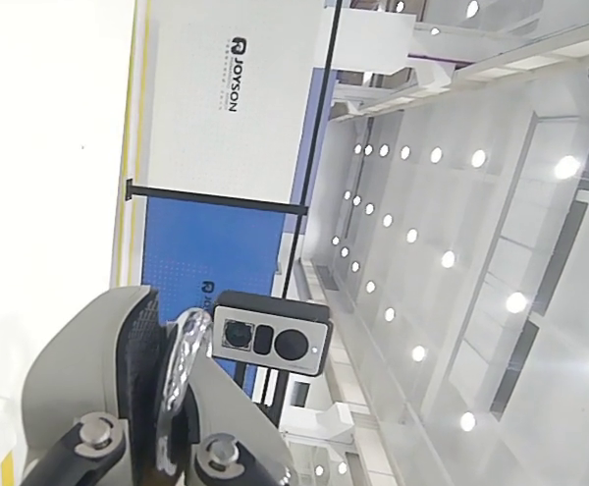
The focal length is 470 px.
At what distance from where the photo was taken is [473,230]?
1011.6cm

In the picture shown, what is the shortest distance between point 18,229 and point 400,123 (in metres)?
12.600

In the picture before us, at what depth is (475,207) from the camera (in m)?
10.233

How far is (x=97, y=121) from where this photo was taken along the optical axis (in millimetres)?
511

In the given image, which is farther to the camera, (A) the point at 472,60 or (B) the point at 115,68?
(A) the point at 472,60

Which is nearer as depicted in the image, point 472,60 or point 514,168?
point 514,168

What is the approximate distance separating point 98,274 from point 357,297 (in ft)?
36.621

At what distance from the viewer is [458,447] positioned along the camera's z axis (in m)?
8.832

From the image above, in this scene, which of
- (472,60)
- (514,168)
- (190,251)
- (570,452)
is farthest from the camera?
(472,60)

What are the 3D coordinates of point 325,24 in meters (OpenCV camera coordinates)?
(0.144, -1.167, 2.888)

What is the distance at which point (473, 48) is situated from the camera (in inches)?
416.97

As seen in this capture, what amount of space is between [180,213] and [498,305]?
24.812ft

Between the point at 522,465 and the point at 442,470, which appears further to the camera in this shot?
the point at 442,470

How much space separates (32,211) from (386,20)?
1128.6cm

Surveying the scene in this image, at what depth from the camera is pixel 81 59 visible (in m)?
0.441

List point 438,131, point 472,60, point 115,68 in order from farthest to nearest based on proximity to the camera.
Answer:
point 438,131
point 472,60
point 115,68

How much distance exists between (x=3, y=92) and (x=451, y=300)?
33.459ft

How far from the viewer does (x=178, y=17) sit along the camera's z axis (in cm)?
284.0

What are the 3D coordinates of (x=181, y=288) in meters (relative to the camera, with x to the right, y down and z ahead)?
(-0.774, 0.299, 3.244)

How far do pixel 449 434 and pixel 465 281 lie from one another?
2.878 metres

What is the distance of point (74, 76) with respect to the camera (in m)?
0.427

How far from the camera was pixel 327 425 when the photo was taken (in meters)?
9.379

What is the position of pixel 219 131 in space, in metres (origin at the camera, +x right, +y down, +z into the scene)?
(-0.456, -0.674, 2.987)
